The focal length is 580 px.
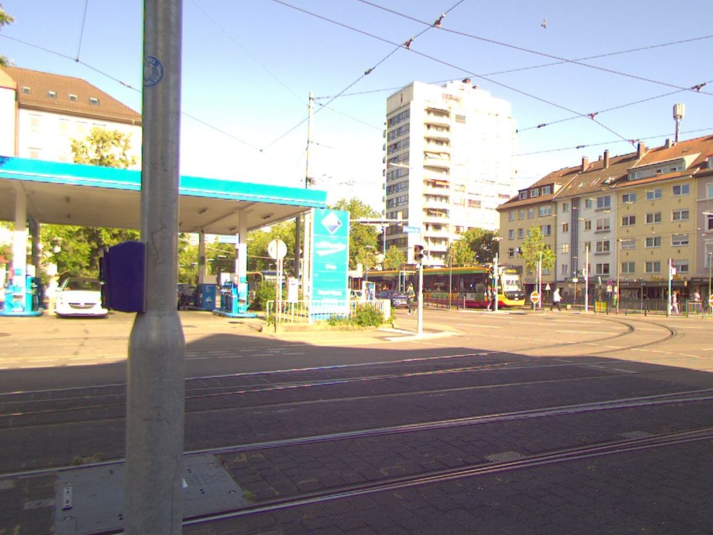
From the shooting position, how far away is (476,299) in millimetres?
45572

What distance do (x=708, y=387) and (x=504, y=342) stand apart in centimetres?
631

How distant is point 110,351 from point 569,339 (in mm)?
11171

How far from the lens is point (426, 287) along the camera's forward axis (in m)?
52.2

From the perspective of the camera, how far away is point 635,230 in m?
67.2

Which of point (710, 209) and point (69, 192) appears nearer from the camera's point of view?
point (69, 192)

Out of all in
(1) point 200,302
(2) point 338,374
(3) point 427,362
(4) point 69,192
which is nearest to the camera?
(2) point 338,374

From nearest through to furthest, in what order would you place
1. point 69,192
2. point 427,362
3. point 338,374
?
1. point 338,374
2. point 427,362
3. point 69,192

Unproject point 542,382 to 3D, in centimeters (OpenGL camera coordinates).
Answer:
(263, -156, -790)

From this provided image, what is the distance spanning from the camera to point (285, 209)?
90.6 ft

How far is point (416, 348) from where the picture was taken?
41.5 ft

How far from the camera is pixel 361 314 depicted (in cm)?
1959

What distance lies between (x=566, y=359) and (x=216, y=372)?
20.8ft

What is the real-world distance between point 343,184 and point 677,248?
46899 millimetres

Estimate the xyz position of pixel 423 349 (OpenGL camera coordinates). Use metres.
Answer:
(1.49, -1.74, -12.67)

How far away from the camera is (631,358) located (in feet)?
36.2

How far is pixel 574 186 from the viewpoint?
76.2m

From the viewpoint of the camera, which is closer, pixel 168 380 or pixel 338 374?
pixel 168 380

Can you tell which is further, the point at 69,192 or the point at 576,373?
the point at 69,192

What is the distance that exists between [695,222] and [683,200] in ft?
9.54

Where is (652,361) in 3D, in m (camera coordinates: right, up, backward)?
(5.63, -1.71, -10.50)

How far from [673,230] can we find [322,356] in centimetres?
6340

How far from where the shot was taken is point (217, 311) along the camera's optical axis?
1027 inches
